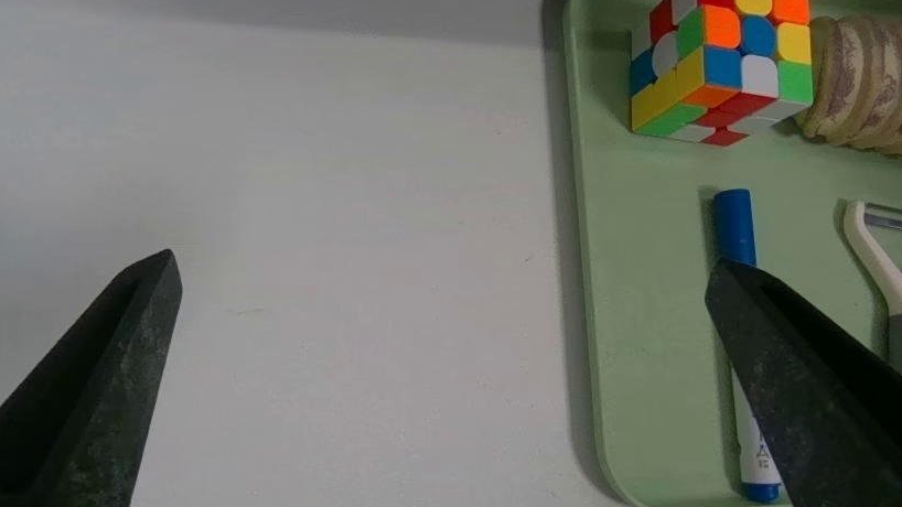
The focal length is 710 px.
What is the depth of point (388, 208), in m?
0.315
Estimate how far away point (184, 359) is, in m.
0.285
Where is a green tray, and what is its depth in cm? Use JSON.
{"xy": [648, 180], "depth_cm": 34.5}
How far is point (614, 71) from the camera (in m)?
0.351
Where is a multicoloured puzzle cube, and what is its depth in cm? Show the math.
Position in the image: (722, 66)
Opposite edges: (632, 52), (810, 62)
Size in pixels = √((810 - 632)² + (62 - 52)²) = 178 px
True size ≈ 7.7 cm
Distance from the camera = focal length × true size / size in pixels = 710 × 7.7 / 178 = 30.7 cm
